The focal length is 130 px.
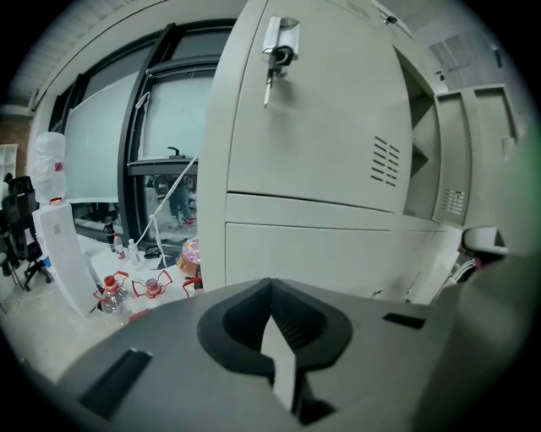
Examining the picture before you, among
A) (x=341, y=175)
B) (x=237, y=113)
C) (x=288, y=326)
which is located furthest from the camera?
(x=341, y=175)

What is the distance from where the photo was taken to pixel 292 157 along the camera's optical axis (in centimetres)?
12.2

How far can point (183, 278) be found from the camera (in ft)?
2.041

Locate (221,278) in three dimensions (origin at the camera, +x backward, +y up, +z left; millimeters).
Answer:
(-147, -81, 61)

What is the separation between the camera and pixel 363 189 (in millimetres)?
144

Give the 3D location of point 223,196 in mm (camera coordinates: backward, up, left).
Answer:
(-122, 19, 46)

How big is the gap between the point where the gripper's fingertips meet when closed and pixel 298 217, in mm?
65

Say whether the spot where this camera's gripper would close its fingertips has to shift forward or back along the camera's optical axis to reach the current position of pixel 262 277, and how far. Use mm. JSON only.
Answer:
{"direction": "forward", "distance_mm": 45}

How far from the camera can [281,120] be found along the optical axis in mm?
110

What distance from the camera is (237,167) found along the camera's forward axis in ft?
0.383

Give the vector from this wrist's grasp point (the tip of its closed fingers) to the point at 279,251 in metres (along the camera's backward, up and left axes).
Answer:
(-0.038, 0.010, -0.004)

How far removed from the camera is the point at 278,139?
0.377ft

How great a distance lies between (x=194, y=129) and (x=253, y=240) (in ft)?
3.218

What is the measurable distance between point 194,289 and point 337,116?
75.1 centimetres

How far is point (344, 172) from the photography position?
0.134 m

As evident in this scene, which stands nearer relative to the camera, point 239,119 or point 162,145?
point 239,119

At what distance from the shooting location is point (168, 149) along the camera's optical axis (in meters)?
0.707

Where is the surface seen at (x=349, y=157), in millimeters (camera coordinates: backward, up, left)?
(-130, 70, -95)

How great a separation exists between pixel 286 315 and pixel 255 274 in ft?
0.251

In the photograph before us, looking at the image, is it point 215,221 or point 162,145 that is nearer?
point 215,221

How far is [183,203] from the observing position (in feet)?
3.818

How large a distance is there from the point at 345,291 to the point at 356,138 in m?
0.247

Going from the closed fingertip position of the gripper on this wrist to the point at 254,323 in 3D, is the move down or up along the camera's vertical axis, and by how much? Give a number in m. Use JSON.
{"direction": "down", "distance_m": 0.028}

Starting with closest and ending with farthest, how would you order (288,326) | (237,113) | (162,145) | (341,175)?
(288,326)
(237,113)
(341,175)
(162,145)

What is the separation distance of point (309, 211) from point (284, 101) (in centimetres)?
12.1

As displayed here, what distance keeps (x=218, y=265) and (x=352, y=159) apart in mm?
207

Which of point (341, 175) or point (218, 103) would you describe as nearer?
point (218, 103)
